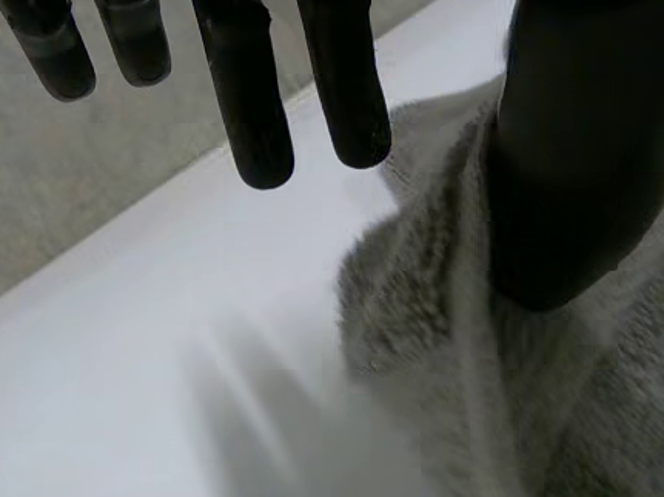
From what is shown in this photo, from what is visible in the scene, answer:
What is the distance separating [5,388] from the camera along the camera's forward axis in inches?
16.74

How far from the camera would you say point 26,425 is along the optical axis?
1.177ft

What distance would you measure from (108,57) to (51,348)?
1.063ft

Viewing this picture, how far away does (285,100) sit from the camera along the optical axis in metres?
0.708

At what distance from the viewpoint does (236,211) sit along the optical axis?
0.481 m

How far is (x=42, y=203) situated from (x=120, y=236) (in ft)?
0.366

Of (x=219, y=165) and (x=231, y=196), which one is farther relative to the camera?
(x=219, y=165)

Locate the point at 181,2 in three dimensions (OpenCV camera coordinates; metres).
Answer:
(-0.160, -0.261, 0.636)

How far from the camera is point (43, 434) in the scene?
33.9cm

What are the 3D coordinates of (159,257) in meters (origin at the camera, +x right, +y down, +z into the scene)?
(-0.140, 0.007, 0.489)

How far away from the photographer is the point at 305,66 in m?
0.709

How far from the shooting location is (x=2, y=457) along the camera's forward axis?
1.115ft

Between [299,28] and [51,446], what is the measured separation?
0.529 m

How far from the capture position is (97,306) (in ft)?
1.533

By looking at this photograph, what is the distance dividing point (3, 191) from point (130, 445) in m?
0.435

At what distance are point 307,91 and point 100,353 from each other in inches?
16.21

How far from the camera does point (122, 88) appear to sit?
2.080 feet

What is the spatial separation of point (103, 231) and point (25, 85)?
6.46 inches

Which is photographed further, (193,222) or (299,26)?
(299,26)

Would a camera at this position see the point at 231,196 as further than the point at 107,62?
No

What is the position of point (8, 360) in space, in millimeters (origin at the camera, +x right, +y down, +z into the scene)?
(-254, 88, 468)
